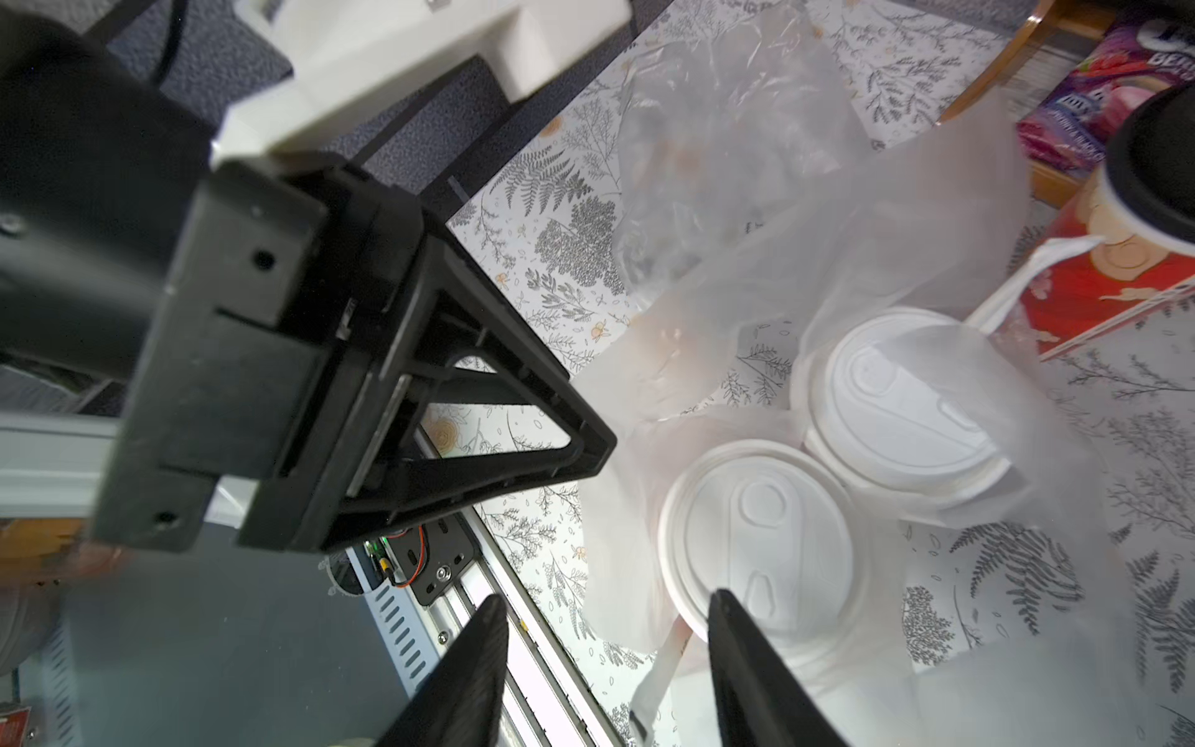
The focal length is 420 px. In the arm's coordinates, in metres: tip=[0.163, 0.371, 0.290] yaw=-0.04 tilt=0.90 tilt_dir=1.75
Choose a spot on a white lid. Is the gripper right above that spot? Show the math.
White lid: at (894, 429)
Spot straight below the gripper: (664, 594)
Gap right in the image ≈ 0.104 m
Gap up in the image ≈ 0.062 m
Image right, in the arm's axes = (cos(yaw), sin(yaw)) = (cos(-0.04), sin(-0.04)) = (0.999, -0.040)
Image up, in the arm's axes = (-sin(yaw), cos(yaw)) = (0.040, 0.999)
Move = gap right × image right + gap up × image up = 0.104 × (0.999, -0.040) + 0.062 × (0.040, 0.999) = (0.106, 0.058) m
Target = tip + move = (0.163, 0.371) + (0.106, 0.058) = (0.269, 0.429) m
Distance to move = √(0.106² + 0.058²) = 0.121 m
Lined up (within 0.02 m)? 0.121 ≥ 0.02, so no
